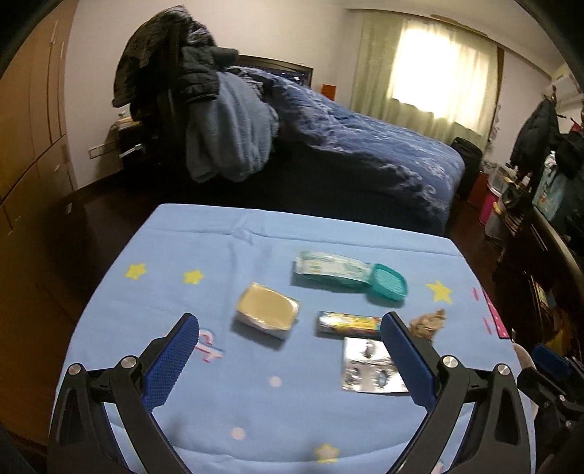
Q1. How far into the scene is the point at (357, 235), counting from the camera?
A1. It's roughly 338 millimeters from the lens.

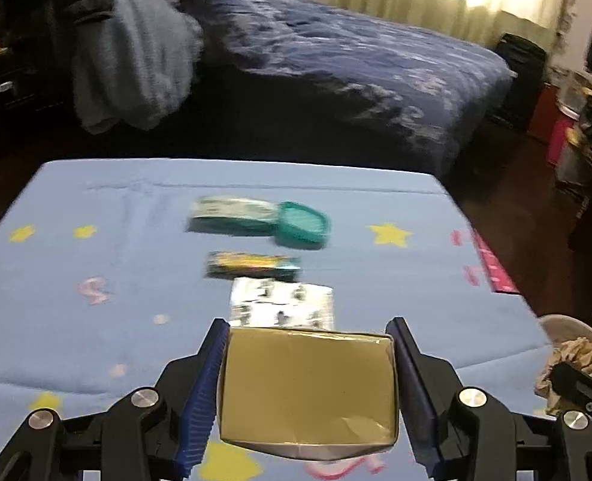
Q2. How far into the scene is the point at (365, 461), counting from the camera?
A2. It's roughly 205 millimeters from the lens.

